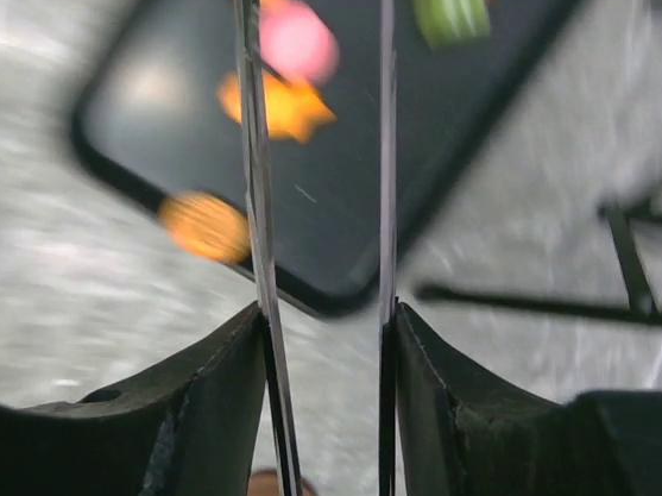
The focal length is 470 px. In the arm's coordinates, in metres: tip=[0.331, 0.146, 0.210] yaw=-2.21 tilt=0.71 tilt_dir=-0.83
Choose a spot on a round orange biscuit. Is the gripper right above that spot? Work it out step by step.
Round orange biscuit: pixel (201, 223)
Spot straight below the gripper: (300, 231)
Offset right in the image ≈ -0.063 m
Offset up in the image ≈ 0.011 m
Image right, in the arm's axes = (cos(yaw), sin(yaw)) = (cos(-2.21), sin(-2.21)) = (-0.597, -0.803)
Image up, in the arm's axes = (-sin(yaw), cos(yaw)) = (0.803, -0.597)
Move = offset right * image right + offset up * image up = -0.063 * (-0.597, -0.803) + 0.011 * (0.803, -0.597) = (0.046, 0.044) m
Goal = tip + move = (0.331, 0.146) + (0.046, 0.044) = (0.377, 0.190) m
Distance to move = sqrt(0.046^2 + 0.044^2) = 0.064 m
Lined up (within 0.02 m)? 0.064 >= 0.02, so no
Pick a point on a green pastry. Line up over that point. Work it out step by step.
Green pastry: pixel (449, 0)
Spot straight below the gripper: (300, 231)
Offset right in the image ≈ 0.097 m
Offset up in the image ≈ 0.151 m
Image right, in the arm's axes = (cos(yaw), sin(yaw)) = (cos(-2.21), sin(-2.21)) = (-0.597, -0.803)
Image up, in the arm's axes = (-sin(yaw), cos(yaw)) = (0.803, -0.597)
Move = offset right * image right + offset up * image up = 0.097 * (-0.597, -0.803) + 0.151 * (0.803, -0.597) = (0.063, -0.168) m
Goal = tip + move = (0.331, 0.146) + (0.063, -0.168) = (0.394, -0.022) m
Distance to move = sqrt(0.063^2 + (-0.168)^2) = 0.179 m
Lined up to begin with (within 0.02 m)? 0.179 >= 0.02, so no
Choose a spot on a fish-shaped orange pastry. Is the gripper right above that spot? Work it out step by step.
Fish-shaped orange pastry: pixel (296, 107)
Spot straight below the gripper: (300, 231)
Offset right in the image ≈ -0.001 m
Offset up in the image ≈ 0.084 m
Image right, in the arm's axes = (cos(yaw), sin(yaw)) = (cos(-2.21), sin(-2.21)) = (-0.597, -0.803)
Image up, in the arm's axes = (-sin(yaw), cos(yaw)) = (0.803, -0.597)
Move = offset right * image right + offset up * image up = -0.001 * (-0.597, -0.803) + 0.084 * (0.803, -0.597) = (0.068, -0.049) m
Goal = tip + move = (0.331, 0.146) + (0.068, -0.049) = (0.399, 0.097) m
Distance to move = sqrt(0.068^2 + (-0.049)^2) = 0.084 m
Lined up (within 0.02 m)? 0.084 >= 0.02, so no
